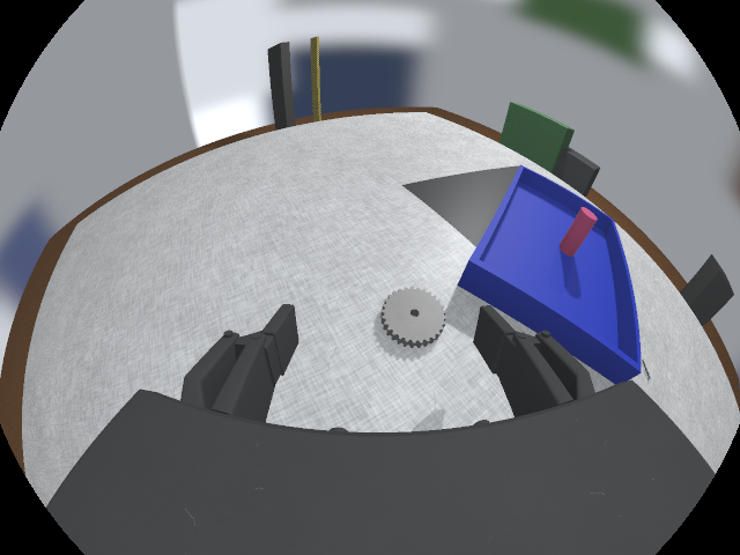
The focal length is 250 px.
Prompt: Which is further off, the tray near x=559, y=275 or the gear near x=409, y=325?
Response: the tray

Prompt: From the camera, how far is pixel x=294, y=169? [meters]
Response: 0.345 m

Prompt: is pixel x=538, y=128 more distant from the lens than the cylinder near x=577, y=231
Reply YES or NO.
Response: YES

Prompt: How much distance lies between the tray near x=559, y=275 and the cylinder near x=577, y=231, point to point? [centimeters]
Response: 6.3 cm

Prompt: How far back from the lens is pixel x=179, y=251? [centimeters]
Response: 22.5 cm

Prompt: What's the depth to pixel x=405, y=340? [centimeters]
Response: 16.4 cm

